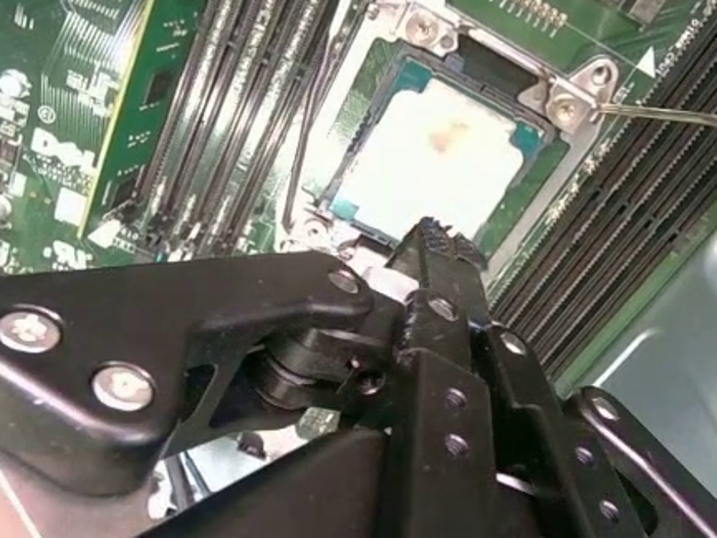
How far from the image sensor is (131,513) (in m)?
0.068

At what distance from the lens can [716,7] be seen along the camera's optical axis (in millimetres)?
173

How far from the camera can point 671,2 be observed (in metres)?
0.174

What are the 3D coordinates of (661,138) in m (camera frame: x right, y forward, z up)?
(0.089, 0.191, 0.039)

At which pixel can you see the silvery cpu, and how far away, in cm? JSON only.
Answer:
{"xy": [434, 158], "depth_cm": 19.2}

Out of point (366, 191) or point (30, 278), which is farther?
point (366, 191)

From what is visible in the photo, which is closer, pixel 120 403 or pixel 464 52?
pixel 120 403

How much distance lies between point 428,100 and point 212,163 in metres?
0.069

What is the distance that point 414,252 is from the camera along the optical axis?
156 millimetres

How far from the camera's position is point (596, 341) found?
22.9cm

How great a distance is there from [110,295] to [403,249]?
9.1cm

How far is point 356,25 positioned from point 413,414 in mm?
131

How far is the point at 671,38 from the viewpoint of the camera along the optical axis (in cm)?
17.8

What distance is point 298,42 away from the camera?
185mm

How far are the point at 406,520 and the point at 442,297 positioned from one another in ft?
0.233

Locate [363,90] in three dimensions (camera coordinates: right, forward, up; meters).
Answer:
(0.002, 0.191, 0.051)

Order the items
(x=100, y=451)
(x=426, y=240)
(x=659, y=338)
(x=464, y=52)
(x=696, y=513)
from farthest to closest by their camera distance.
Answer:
1. (x=659, y=338)
2. (x=464, y=52)
3. (x=426, y=240)
4. (x=696, y=513)
5. (x=100, y=451)

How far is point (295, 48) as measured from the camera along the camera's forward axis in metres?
0.187
